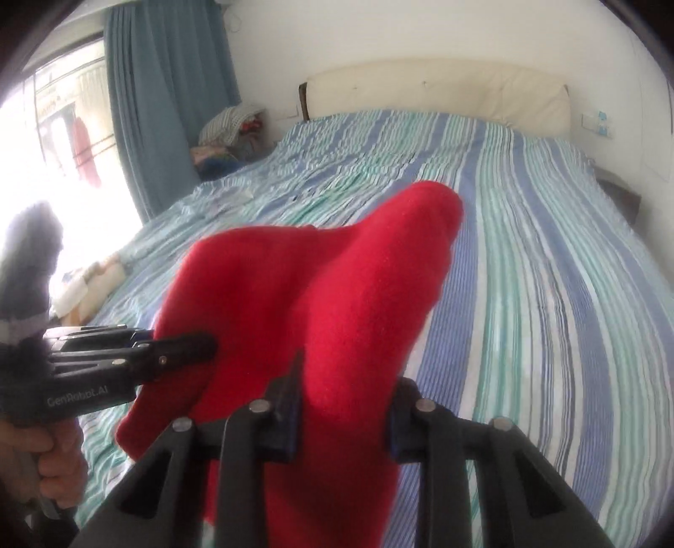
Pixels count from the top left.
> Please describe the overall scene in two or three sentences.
The photo shows a bedroom in which black grippers hold a red cloth in front of a large bed with a striped cover. A pale headboard stands against a white wall at the far end of the bed. On the left, a blue-green curtain hangs beside a bright window.
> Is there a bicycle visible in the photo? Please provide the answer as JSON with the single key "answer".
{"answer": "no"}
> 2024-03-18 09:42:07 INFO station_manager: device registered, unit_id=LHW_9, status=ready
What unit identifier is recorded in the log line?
LHW_9
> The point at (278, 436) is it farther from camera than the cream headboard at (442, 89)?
no
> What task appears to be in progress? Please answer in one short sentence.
A piece of cloth is being handled with grippers, possibly to fold it.
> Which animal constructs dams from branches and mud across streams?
The beaver
